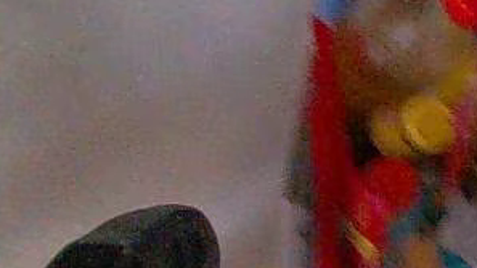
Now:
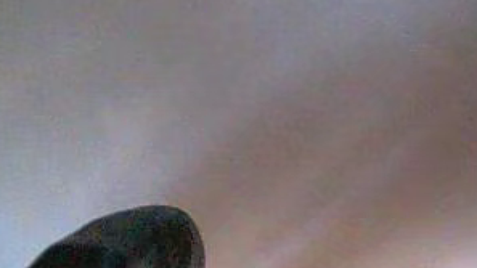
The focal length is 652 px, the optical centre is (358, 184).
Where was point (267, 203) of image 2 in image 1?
hidden
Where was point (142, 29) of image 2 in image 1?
[7, 61]
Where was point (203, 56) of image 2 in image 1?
[72, 95]
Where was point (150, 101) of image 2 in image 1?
[9, 136]
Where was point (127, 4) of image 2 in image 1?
out of view
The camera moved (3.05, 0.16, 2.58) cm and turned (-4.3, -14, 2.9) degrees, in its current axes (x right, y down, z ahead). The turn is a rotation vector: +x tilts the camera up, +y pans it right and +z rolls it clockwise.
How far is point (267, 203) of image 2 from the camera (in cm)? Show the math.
In image 1: hidden, so can't triangulate
Estimated depth ~ 64.4 cm
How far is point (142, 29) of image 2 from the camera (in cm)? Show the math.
In image 1: (7, 61)
Lens distortion: small
Without the rotation = (7, 61) rotated by (4.3, 14, -2.9) degrees = (182, 36)
Disparity in x = 182 - 142 = 40 px
Pixels from centre = 182 - 358 = -176 px
Depth = (focal length * move right - pixels from centre * move ahead) / disparity = (652 * 3.05 - (-176) * 2.58) / 40 = (1988.6 - (-454.08)) / 40 = 2442.68 / 40 = 61.1 cm
